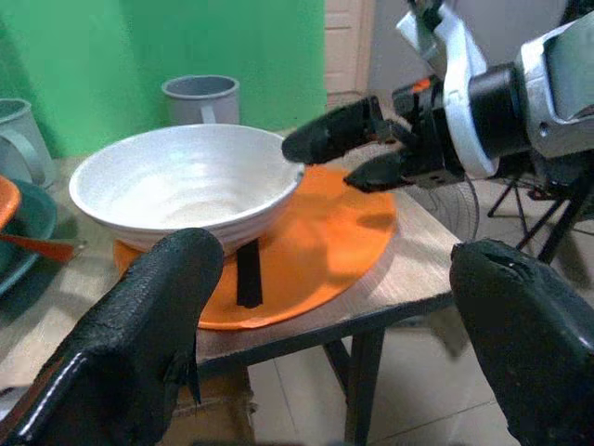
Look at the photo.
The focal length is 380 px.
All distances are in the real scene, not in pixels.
Measured point to point, the spot at (4, 174) and the spot at (477, 321) are 40.9 cm apart.
Measured point to point, the spot at (66, 154) and the spot at (543, 285) are 52.4 cm apart.
Measured point to point, the spot at (439, 396) and the spot at (329, 393) are 26.0 cm apart.
